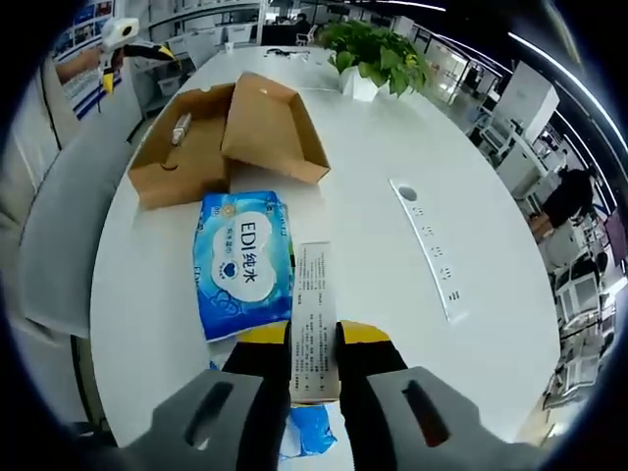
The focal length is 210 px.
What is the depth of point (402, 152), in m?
0.454
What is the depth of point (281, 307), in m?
0.203
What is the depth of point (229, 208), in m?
0.251
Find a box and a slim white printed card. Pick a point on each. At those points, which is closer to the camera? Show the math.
Box: pixel (231, 132), depth: about 26.3 cm
Slim white printed card: pixel (314, 314), depth: about 11.9 cm
Comparison: 11.9 < 26.3
Closer: slim white printed card
